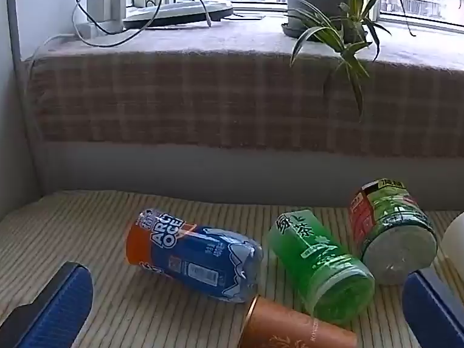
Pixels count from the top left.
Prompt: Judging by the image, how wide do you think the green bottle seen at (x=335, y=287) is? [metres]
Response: 0.057 metres

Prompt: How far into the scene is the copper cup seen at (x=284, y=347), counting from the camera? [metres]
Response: 0.237 metres

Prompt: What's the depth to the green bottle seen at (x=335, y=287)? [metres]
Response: 0.292 metres

